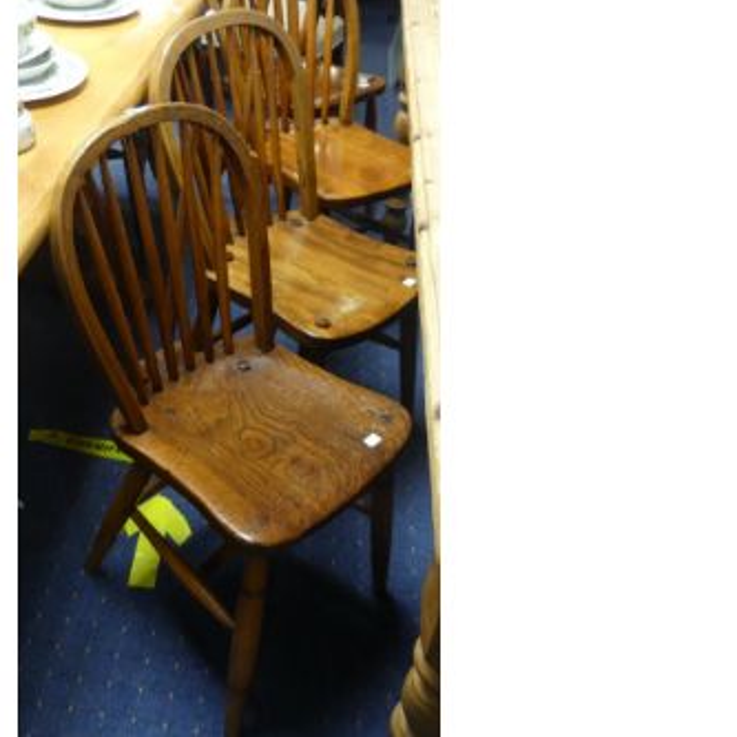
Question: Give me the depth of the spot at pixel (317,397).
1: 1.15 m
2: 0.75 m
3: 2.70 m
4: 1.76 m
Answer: 4

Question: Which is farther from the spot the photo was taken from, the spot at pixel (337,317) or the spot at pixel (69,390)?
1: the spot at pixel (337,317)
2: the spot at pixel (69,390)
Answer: 2

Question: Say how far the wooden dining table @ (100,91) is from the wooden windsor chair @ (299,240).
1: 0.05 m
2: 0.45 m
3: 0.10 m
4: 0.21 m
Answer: 2

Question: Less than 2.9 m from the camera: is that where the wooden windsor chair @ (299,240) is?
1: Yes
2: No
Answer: 1

